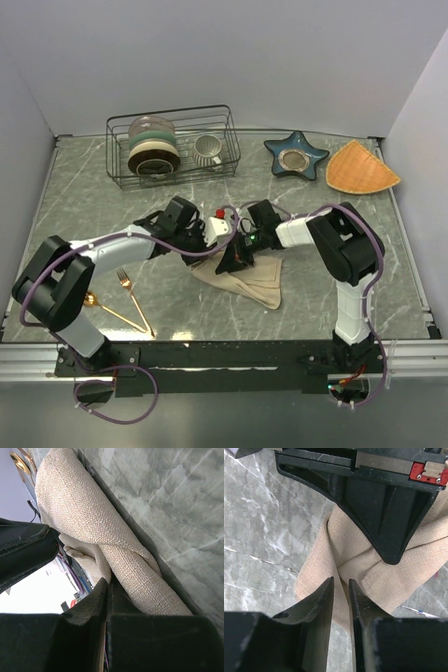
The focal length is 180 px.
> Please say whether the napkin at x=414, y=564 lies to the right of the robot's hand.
yes
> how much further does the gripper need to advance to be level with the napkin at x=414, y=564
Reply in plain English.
Counting only the direction the gripper points, the napkin at x=414, y=564 is ahead of the jaw tips by 2.6 centimeters.
